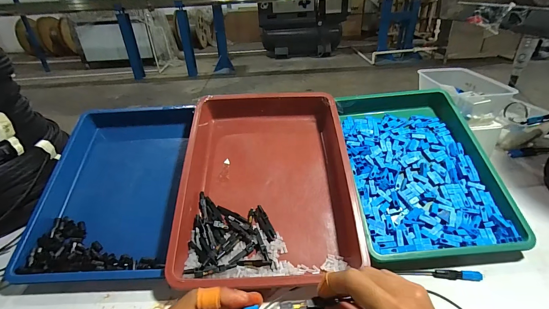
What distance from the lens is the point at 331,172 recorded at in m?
0.500

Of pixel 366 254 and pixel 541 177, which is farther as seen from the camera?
pixel 541 177

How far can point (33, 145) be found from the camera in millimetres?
513

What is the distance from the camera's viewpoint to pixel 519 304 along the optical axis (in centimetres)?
35.3

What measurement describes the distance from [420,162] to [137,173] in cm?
51.1

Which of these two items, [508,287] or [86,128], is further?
[86,128]

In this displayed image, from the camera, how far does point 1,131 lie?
1.531ft

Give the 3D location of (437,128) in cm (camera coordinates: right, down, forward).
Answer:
(31.5, -5.1, 54.7)

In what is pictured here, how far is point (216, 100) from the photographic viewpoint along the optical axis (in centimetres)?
56.3

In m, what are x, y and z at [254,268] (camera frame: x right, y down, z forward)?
(-0.028, 0.162, 0.403)

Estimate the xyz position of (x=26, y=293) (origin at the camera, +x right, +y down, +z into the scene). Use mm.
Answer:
(-346, 194, 394)

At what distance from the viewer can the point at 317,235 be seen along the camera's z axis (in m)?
0.438

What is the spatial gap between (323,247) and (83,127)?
493 mm

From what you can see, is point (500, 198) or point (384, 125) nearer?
point (500, 198)

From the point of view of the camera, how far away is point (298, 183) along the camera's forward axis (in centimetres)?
49.2

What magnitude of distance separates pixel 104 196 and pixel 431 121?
62.4cm

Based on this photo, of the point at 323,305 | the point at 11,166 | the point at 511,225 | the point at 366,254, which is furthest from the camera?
the point at 11,166

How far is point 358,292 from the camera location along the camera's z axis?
0.739 feet

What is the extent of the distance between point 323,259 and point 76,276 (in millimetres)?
353

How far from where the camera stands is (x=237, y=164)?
1.707 ft

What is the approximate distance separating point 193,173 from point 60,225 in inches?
8.75

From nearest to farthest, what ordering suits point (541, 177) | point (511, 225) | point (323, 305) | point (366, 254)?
point (323, 305)
point (366, 254)
point (511, 225)
point (541, 177)

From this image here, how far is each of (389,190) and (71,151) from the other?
1.858 feet
